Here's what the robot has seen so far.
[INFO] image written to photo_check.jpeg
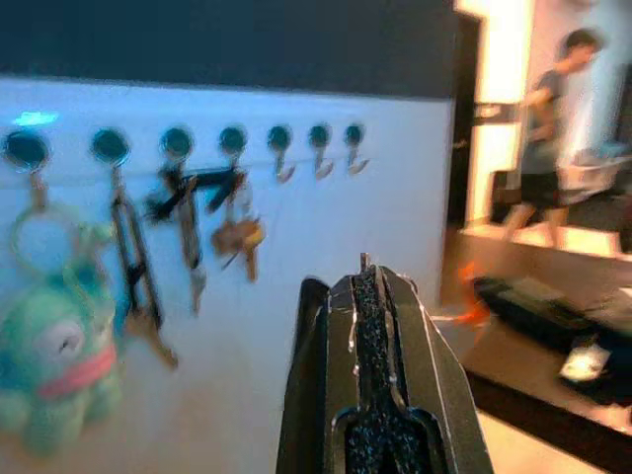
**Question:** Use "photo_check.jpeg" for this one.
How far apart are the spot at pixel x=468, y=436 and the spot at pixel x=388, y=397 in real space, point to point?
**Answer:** 1.4 centimeters

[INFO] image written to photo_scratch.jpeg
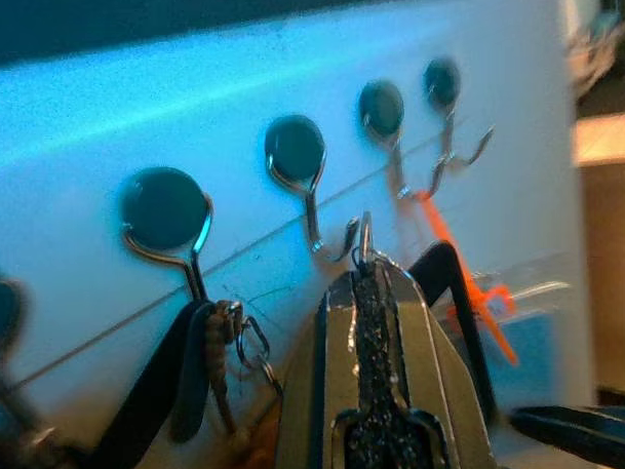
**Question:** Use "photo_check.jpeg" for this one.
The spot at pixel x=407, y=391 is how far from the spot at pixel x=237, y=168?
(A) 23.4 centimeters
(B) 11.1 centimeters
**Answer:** A

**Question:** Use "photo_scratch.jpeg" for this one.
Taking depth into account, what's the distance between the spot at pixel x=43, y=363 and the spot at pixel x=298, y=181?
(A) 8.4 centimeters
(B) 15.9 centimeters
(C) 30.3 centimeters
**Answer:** A

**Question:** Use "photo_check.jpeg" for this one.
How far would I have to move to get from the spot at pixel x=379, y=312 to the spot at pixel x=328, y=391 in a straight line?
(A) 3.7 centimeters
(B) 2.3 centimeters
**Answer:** B

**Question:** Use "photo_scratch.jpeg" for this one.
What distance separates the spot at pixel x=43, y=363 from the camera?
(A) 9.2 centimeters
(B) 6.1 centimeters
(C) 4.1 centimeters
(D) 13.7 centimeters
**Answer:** A

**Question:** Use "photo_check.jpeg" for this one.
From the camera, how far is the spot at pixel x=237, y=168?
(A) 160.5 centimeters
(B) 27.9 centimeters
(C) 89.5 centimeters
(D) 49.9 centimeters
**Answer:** B

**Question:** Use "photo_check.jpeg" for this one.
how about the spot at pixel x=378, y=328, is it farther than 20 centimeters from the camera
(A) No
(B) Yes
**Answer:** A

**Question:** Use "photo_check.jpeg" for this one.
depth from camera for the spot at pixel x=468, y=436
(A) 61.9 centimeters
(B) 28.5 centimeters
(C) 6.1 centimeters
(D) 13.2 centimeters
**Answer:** C

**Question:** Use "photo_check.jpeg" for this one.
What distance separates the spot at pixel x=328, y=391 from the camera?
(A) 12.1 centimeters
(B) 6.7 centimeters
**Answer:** B

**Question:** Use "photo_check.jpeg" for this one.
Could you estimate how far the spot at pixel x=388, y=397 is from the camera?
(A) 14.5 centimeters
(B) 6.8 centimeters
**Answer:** B

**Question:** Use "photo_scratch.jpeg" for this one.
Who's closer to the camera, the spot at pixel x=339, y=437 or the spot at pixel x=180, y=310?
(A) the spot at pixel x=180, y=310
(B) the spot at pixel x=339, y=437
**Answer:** B

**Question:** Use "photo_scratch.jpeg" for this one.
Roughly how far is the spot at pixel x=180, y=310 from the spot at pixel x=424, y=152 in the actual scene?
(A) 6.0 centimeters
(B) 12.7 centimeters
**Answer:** B

